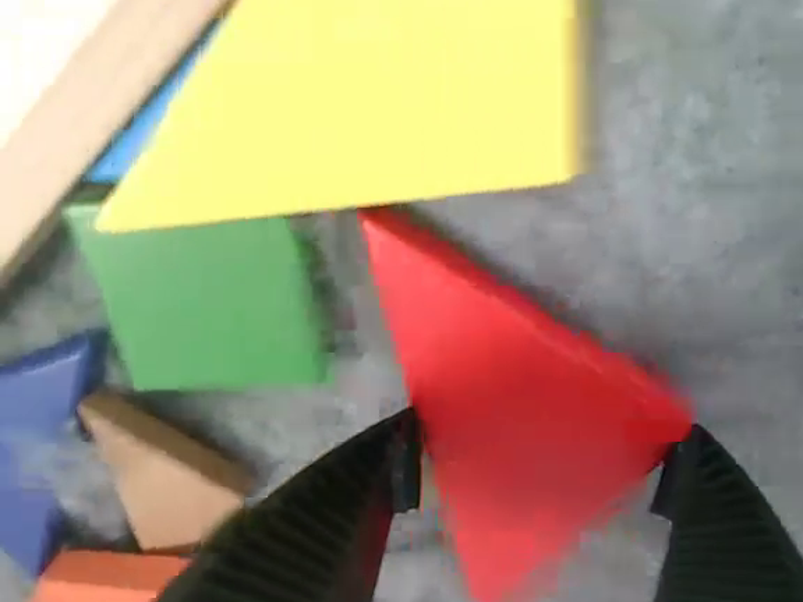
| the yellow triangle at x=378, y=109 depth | 8.8cm |
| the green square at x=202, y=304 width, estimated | 3.6cm |
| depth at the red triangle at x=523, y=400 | 10.9cm |
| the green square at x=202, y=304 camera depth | 10.7cm |
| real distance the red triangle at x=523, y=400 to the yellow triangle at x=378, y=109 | 5.3cm |
